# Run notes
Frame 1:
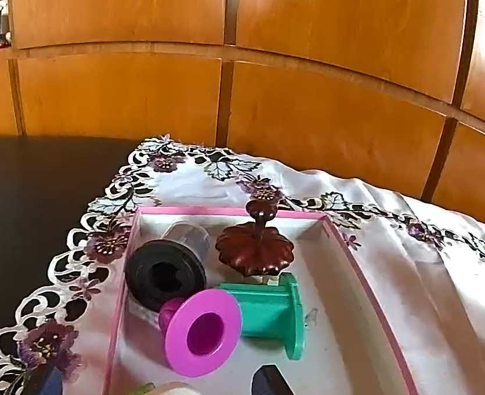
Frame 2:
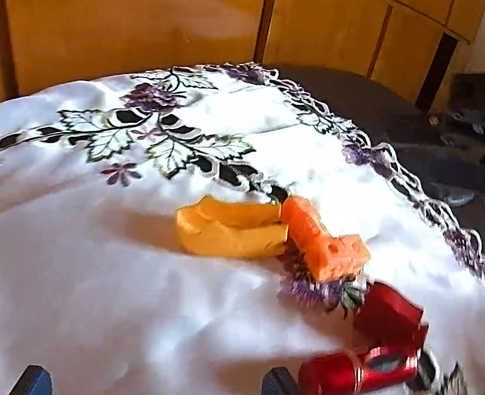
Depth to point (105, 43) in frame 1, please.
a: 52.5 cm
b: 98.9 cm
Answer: a
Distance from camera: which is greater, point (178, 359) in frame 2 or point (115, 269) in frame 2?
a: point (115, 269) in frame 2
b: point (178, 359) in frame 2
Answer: a
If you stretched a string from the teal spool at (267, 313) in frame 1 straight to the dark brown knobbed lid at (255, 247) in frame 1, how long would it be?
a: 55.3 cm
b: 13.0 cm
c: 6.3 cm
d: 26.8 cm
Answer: c
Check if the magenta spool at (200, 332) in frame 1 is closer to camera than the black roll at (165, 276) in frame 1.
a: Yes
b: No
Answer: a
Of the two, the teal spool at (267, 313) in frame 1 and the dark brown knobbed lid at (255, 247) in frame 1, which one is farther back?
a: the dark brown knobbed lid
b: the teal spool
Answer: a
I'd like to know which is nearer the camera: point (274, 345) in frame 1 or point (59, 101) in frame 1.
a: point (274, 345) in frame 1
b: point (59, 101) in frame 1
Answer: a
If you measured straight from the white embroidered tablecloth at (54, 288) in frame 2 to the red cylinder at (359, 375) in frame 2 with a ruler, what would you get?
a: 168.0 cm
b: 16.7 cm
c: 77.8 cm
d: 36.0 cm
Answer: b
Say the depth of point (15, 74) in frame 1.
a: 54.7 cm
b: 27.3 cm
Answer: a
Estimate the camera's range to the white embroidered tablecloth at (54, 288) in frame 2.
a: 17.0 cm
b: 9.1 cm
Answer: a
